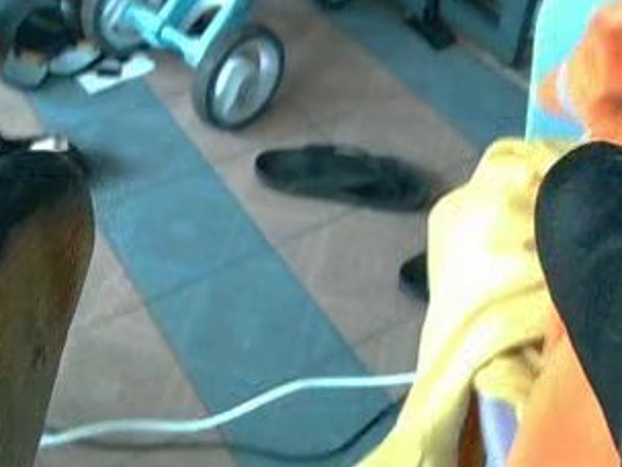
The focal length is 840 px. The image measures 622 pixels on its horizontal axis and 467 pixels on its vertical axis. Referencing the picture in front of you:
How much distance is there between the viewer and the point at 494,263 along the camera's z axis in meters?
0.282

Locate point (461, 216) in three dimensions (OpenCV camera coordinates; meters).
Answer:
(0.055, -0.007, 0.310)

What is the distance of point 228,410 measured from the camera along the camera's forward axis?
3.074ft

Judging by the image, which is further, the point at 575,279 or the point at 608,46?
the point at 608,46

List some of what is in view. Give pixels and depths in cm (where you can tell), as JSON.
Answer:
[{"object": "white cable", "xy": [207, 420]}, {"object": "yellow cloth", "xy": [477, 334], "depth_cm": 27.6}]

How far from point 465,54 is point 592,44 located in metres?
1.126

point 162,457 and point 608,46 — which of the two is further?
point 162,457

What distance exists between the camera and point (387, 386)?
965 millimetres

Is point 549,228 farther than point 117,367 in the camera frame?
No

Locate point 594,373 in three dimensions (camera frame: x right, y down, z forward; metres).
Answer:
(0.031, 0.015, 0.094)

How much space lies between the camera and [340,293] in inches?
40.70

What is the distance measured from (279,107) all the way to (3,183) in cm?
117.8

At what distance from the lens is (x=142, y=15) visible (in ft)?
4.066

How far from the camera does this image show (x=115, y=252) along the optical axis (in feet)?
3.504

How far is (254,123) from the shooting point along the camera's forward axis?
1.221 meters

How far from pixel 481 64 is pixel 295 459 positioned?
0.724m

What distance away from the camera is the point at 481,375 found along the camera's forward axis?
275mm

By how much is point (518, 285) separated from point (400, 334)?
2.422 ft
